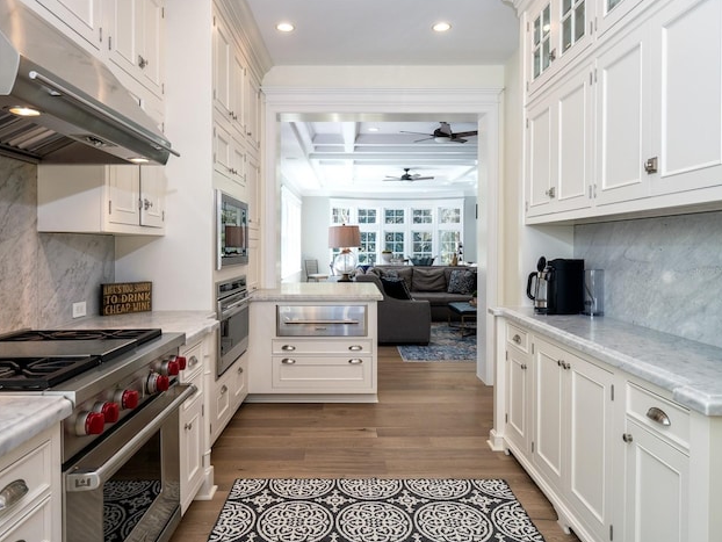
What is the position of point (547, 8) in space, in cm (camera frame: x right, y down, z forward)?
(104, -146, 258)

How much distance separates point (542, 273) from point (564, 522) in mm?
1249

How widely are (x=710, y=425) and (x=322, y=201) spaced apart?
11.4 meters

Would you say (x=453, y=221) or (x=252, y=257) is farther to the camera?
(x=453, y=221)

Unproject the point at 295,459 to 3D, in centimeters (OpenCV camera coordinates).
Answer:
(-39, 113, 278)

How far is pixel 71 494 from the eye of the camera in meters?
1.19

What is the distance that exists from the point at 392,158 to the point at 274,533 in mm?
7201

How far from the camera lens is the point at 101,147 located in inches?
67.5

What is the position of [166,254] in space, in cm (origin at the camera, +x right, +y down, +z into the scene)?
(-112, -9, 268)

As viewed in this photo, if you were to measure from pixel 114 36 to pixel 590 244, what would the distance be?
2671 mm

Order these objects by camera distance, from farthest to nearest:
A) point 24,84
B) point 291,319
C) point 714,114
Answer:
point 291,319 > point 714,114 > point 24,84

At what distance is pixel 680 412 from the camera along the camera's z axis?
1288mm

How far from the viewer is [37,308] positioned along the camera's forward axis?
203 centimetres

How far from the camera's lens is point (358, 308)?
372cm

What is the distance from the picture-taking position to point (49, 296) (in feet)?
6.92

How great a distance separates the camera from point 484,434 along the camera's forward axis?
3153 millimetres

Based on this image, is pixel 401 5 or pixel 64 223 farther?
pixel 401 5

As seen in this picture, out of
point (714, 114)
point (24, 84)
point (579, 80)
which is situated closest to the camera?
point (24, 84)

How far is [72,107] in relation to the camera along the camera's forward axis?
1.35 metres

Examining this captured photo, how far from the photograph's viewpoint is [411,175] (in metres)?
9.36

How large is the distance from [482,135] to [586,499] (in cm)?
326

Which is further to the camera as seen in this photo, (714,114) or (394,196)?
(394,196)

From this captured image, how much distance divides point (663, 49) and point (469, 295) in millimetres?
6541
